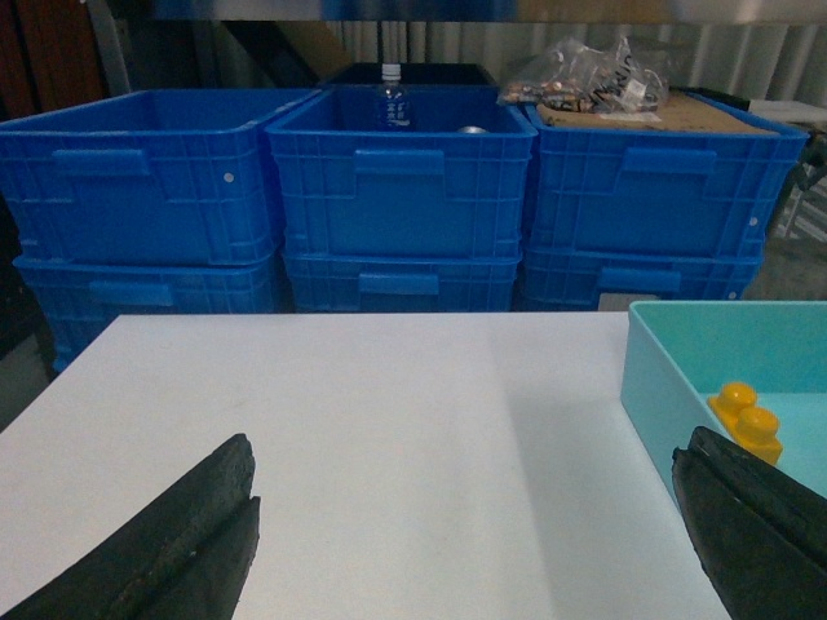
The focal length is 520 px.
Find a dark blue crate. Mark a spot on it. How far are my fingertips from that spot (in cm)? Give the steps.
Where the fingertips would meet: at (471, 440), depth ≈ 10.0 cm
Dark blue crate: at (618, 190), depth ≈ 65.5 cm
Forward = object depth − fingertip depth = 65.5 − 10.0 = 55.5 cm
Right of the fingertips ≈ 23.3 cm
Down from the fingertips ≈ -18.9 cm
Distance = √(forward² + right² + down²) = √(55.5² + 23.3² + (-18.9)²) = 63.1 cm
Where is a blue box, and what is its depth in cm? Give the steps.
Location: (427, 193)
Edges: (280, 171), (524, 174)
Apparent span = √((524 − 280)² + (174 − 171)²) = 244 px
Real span ≈ 29.0 cm
Depth = focal length × real span ÷ apparent span = 520 × 29.0 ÷ 244 = 61.8 cm
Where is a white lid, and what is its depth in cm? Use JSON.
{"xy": [392, 71], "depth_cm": 85.7}
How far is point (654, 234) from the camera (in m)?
0.682
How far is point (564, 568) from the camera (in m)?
0.348
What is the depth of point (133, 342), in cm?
58.9
